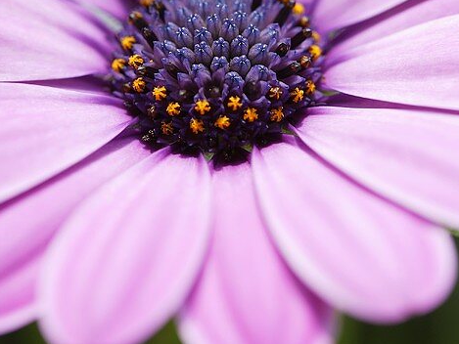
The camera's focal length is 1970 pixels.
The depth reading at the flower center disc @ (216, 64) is 13.6 centimeters.
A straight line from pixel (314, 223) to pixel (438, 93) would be 1.5 centimeters long.
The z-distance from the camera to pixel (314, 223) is 11.2 centimeters.
